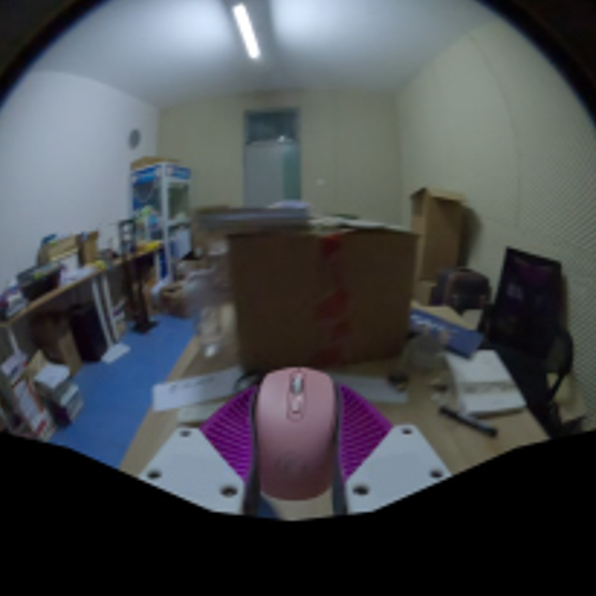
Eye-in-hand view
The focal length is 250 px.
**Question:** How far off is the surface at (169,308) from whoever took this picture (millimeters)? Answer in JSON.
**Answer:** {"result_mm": 2511}

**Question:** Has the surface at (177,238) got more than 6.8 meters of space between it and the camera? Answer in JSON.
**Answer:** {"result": false}

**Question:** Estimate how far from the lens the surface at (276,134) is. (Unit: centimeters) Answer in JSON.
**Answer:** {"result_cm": 322.5}

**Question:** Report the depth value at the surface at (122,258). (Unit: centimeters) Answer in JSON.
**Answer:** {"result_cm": 205.3}

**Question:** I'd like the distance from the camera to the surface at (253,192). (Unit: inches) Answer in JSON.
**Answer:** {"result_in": 139.1}

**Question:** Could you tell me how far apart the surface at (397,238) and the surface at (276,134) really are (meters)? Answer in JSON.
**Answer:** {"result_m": 3.622}

